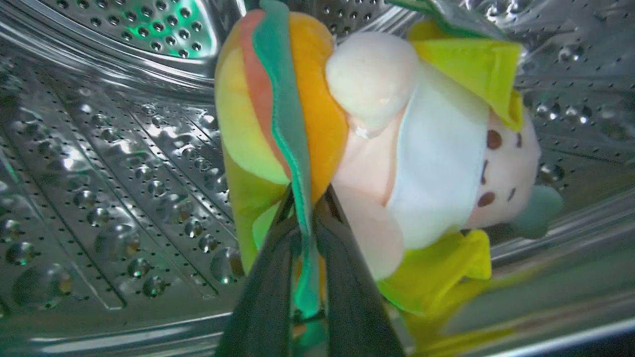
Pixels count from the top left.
1. State how much farther from the camera the plush toy near (436, 148) is than the spot at (573, 329). Answer in inches.
about 1.5 inches
2. Depth estimate for the spot at (445, 195), please. Answer in inches.
about 4.2 inches
3. please estimate depth for the spot at (345, 111)
Answer in inches.
about 3.6 inches
4. Could you estimate how far the spot at (388, 241) is from the camera (inches)?
about 3.9 inches
5. Straight-line distance, the spot at (388, 241) to the plush toy near (436, 148) (inches)?
about 1.7 inches
6. From the viewpoint of this shot, is the spot at (414, 194) under 3 inches away? (yes/no)
no
7. How far away from the viewer does the spot at (398, 201) sit (inches)?
about 4.0 inches
